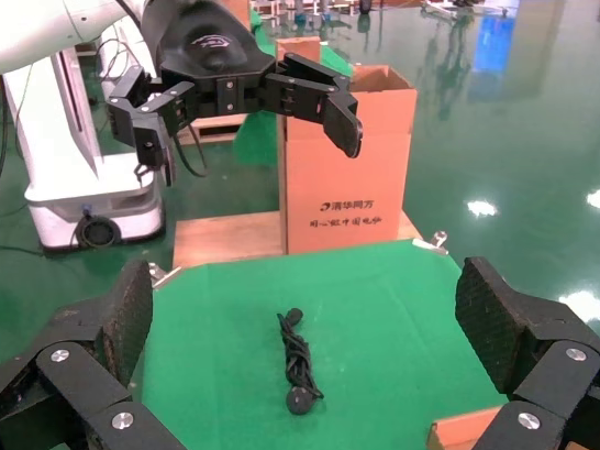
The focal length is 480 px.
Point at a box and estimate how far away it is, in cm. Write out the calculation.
Pixel: (340, 189)
Edges: (279, 160), (407, 160)
Size in pixels = 407 - 279 = 128 px
True size ≈ 40.7 cm
Distance from the camera = focal length × true size / size in pixels = 480 × 40.7 / 128 = 152.6 cm
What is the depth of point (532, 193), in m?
2.267
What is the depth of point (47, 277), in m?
2.051
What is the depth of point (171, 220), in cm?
234.3
